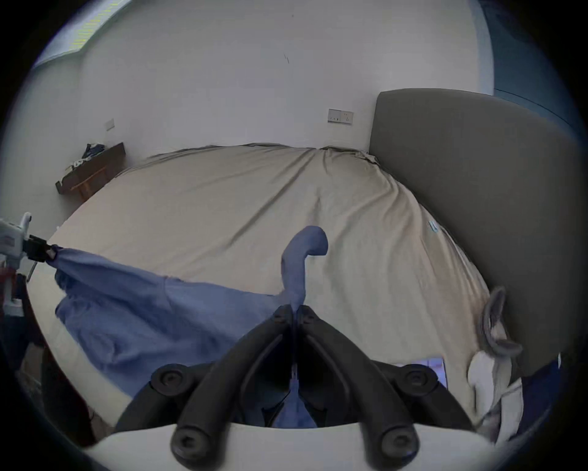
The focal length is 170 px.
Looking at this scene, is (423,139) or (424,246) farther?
(423,139)

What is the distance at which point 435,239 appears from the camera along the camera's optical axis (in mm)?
417

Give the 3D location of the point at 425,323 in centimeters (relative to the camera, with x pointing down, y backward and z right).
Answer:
(16.1, -23.3, 24.1)

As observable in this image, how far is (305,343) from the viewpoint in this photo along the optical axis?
7.6 cm

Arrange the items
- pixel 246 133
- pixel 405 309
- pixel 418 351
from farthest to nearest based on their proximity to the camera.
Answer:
pixel 246 133
pixel 405 309
pixel 418 351

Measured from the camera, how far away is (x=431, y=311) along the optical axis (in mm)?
251

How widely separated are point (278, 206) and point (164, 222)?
35.1cm

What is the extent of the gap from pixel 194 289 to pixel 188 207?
0.339m

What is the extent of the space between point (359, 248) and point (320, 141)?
41.87 inches

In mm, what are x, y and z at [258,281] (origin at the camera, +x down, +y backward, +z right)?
(83, -307, -65)

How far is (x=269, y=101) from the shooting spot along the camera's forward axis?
0.967 metres

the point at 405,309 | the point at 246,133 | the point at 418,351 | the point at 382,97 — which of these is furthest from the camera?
the point at 246,133

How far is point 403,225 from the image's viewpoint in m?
0.465

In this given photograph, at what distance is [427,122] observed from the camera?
47.3 cm

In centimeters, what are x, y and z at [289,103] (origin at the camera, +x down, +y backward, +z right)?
(-91.2, -97.5, -3.0)

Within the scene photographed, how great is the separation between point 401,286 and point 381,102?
115.1 cm

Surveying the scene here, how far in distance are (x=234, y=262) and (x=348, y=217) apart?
0.326 metres

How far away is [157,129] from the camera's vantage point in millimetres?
1002

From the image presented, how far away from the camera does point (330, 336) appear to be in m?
0.073

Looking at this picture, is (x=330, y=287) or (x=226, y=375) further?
(x=330, y=287)

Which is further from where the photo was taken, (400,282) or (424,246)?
(424,246)

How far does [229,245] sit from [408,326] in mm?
397

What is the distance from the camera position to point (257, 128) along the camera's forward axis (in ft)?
3.606
